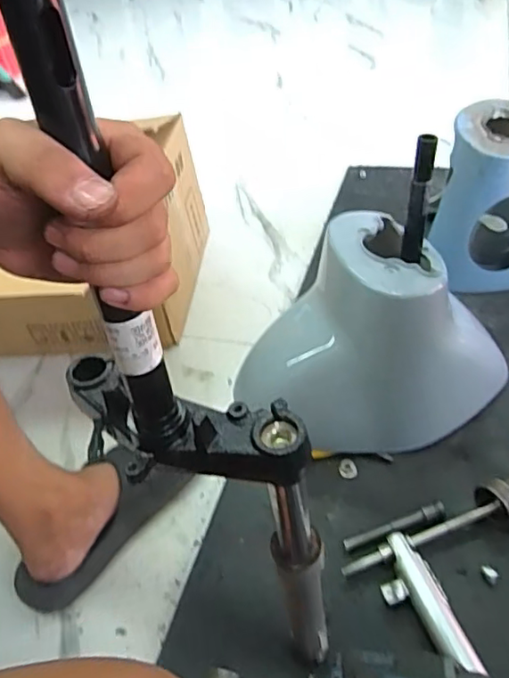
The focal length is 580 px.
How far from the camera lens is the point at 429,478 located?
2.499 ft

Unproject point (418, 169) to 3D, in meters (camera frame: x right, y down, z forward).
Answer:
(0.192, -0.199, 0.658)

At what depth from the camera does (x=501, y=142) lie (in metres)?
0.864

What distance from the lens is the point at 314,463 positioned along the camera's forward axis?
0.817 m

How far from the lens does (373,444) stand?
0.790 m

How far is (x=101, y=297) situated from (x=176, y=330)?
29.39 inches

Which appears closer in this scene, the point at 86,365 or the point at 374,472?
the point at 86,365

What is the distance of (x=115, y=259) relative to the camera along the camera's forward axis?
0.898ft

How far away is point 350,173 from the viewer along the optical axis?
1.368 metres

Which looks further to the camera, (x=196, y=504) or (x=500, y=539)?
(x=196, y=504)

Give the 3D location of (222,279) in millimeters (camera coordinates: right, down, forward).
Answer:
(-65, -126, 1178)

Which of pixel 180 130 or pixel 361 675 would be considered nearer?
pixel 361 675

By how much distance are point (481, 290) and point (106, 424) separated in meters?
0.786

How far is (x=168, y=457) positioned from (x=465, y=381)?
1.647 ft

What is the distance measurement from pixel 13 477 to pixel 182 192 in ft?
2.105

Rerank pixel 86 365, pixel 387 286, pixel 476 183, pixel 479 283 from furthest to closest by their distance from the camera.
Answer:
pixel 479 283
pixel 476 183
pixel 387 286
pixel 86 365

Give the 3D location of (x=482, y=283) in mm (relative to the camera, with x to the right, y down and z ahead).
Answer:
(398, -99, 994)

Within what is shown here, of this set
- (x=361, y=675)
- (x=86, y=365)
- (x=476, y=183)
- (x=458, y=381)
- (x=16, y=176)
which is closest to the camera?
(x=16, y=176)

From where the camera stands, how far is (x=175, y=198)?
1.048 meters

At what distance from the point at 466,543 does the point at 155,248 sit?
0.588 m

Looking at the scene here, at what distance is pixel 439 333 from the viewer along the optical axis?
703 mm

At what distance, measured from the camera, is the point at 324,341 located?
0.779 metres

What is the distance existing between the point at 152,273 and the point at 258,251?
37.42 inches
